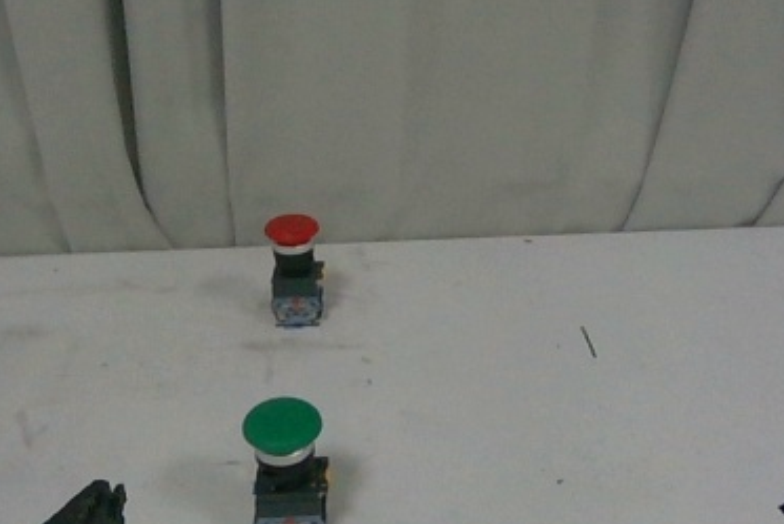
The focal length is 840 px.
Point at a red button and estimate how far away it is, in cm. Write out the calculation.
Position in the image: (289, 232)
Opposite edges: (265, 231), (318, 231)
Size in pixels = 318 − 265 = 53 px
Real size ≈ 3.7 cm
Depth = focal length × real size ÷ size in pixels = 840 × 3.7 ÷ 53 = 58.6 cm
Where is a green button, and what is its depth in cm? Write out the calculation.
Position in the image: (284, 424)
Opposite edges: (247, 439), (318, 411)
Size in pixels = √((318 − 247)² + (439 − 411)²) = 76 px
Real size ≈ 3.6 cm
Depth = focal length × real size ÷ size in pixels = 840 × 3.6 ÷ 76 = 39.8 cm
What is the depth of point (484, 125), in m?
0.65
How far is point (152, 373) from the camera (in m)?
0.57
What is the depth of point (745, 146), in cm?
66.4
